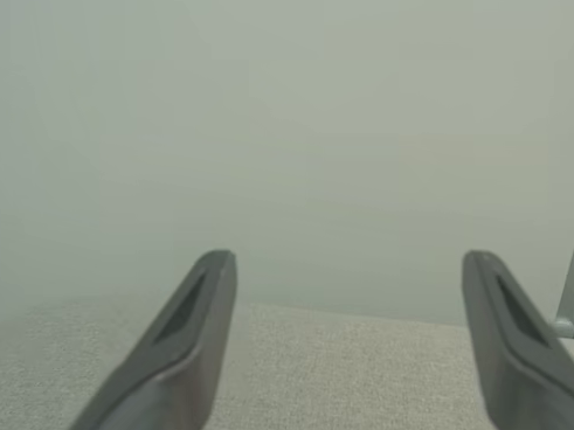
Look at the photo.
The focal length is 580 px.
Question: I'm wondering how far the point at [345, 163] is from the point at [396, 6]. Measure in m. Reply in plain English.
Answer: Measured point to point, the point at [396, 6] and the point at [345, 163] are 0.198 m apart.

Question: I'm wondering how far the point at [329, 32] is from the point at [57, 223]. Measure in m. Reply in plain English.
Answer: Measured point to point, the point at [57, 223] and the point at [329, 32] are 0.459 m apart.

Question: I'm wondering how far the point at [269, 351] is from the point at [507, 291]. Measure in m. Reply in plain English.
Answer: Measured point to point, the point at [507, 291] and the point at [269, 351] are 0.365 m apart.

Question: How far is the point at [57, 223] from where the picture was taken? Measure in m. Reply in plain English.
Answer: Along the camera's viewing axis, the point at [57, 223] is 0.826 m out.

